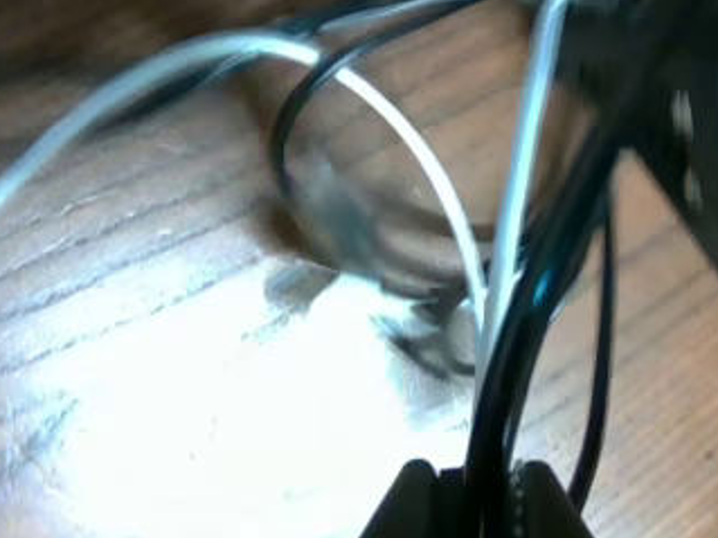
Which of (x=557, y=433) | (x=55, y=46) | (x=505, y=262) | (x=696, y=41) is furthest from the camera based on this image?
(x=557, y=433)

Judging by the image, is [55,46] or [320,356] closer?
[55,46]

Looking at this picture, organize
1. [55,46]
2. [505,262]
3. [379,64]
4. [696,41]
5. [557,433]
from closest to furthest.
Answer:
[696,41], [55,46], [379,64], [505,262], [557,433]

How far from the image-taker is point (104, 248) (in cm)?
17.5

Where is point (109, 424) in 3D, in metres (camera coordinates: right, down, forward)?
(-0.058, 0.037, 0.187)

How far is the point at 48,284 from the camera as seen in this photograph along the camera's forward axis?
17.4cm

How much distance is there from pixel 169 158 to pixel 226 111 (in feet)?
0.05

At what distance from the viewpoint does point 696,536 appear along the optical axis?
27.0 cm

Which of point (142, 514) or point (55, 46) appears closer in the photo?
point (55, 46)

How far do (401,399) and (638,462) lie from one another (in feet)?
0.33

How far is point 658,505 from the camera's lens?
0.848 ft

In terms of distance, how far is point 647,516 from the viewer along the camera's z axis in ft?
0.84

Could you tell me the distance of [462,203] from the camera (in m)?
0.20

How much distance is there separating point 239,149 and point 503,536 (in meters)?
0.12

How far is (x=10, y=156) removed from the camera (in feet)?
0.54

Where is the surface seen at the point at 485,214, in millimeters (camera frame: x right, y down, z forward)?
(36, -15, 203)

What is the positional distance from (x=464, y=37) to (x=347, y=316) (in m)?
0.08

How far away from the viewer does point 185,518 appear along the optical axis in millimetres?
200

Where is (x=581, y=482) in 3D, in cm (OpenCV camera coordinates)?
(7.6, 7.3, 24.2)

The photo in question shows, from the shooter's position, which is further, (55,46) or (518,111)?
(518,111)

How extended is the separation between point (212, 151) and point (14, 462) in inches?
3.31

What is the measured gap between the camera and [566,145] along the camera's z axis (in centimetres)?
20.4

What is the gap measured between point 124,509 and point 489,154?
0.13 metres
